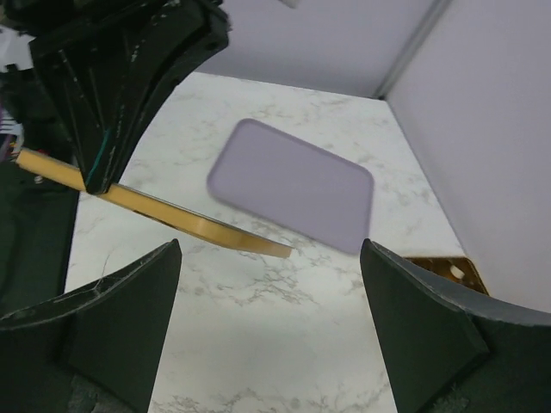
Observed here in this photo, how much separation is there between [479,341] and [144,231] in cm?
49.5

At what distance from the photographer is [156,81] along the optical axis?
0.185 metres

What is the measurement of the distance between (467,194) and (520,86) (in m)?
0.220

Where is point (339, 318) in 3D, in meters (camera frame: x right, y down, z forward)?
(0.100, 0.171, 0.514)

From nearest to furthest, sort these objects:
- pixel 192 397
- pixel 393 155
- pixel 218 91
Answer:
pixel 192 397 < pixel 218 91 < pixel 393 155

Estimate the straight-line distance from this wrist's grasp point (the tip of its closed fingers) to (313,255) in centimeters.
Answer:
42.8

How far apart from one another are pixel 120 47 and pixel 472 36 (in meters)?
0.771

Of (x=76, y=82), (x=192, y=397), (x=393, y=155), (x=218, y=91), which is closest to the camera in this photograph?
(x=76, y=82)

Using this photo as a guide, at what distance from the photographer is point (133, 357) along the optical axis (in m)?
0.102

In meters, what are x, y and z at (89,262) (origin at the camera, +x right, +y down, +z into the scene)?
(-0.250, 0.075, 0.451)

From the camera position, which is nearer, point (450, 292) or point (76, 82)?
point (450, 292)

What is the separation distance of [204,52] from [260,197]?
41.8cm

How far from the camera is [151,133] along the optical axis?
61.1cm

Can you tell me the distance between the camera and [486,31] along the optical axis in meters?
0.667

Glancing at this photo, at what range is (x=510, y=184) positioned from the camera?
0.617 metres

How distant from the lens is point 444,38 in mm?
765

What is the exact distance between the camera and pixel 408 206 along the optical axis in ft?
2.321

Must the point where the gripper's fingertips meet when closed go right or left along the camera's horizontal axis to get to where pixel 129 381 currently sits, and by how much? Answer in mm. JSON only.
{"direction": "left", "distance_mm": 41}

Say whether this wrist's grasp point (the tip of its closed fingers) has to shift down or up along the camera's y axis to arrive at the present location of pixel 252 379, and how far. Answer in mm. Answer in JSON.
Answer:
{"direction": "down", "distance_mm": 201}

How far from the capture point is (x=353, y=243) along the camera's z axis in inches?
23.78

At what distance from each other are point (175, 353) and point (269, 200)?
289 mm

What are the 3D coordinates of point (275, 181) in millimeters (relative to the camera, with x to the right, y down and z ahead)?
(2, -47, 630)

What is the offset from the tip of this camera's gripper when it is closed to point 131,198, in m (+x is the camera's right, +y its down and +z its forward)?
(-0.083, -0.026, 0.049)

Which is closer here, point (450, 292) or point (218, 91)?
point (450, 292)

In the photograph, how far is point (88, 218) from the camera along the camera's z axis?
19.14 inches

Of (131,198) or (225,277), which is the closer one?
(131,198)

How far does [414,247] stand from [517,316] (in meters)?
0.618
